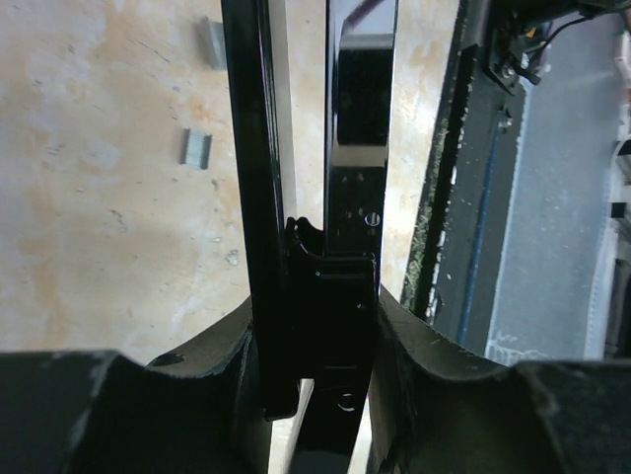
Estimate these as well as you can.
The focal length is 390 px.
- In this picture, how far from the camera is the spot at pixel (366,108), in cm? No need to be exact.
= 8
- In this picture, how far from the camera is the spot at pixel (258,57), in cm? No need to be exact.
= 7
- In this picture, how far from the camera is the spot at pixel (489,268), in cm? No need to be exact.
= 42
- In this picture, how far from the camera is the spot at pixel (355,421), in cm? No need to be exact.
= 10
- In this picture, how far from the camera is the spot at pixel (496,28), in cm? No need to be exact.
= 41
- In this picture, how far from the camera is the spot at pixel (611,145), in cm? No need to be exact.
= 70
